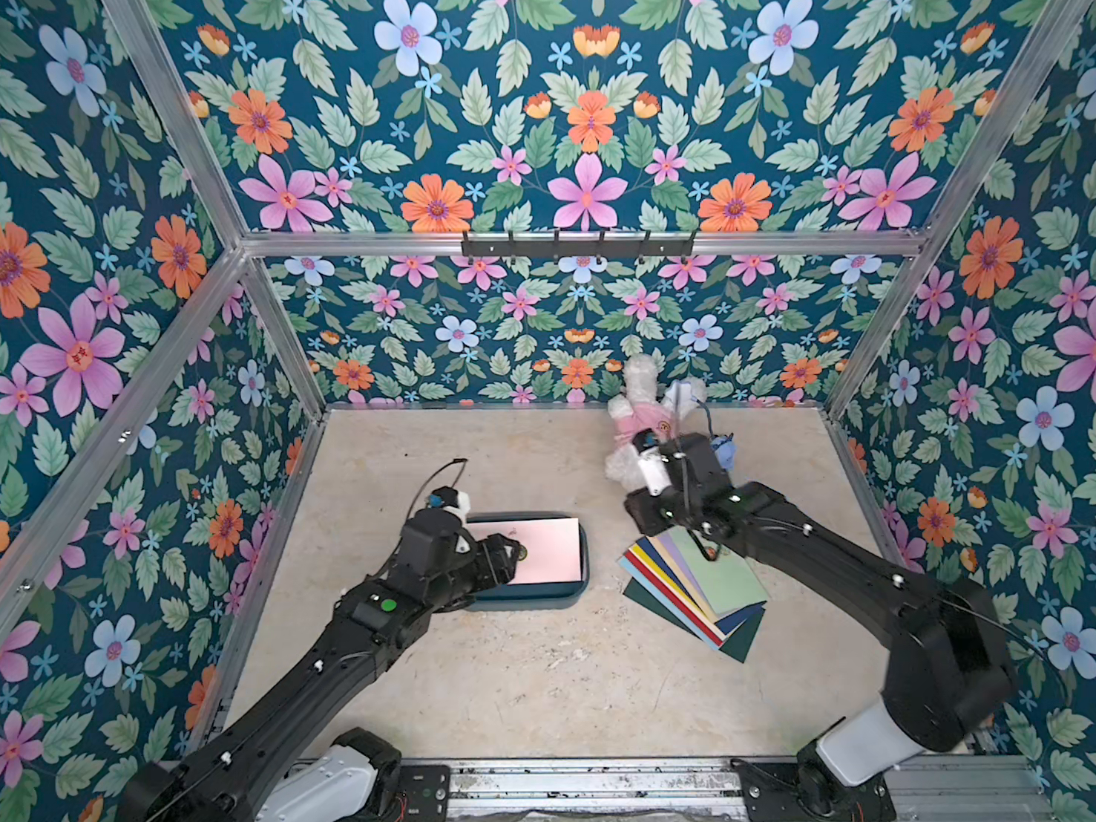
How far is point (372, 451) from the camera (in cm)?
115.2
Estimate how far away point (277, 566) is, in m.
0.984
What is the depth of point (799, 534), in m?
0.566
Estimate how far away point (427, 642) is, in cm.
89.7
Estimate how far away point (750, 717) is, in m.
0.825
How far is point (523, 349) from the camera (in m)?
1.150
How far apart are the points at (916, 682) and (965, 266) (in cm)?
76.5
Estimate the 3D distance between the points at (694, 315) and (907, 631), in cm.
77.6
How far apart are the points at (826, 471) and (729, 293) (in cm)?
41.5
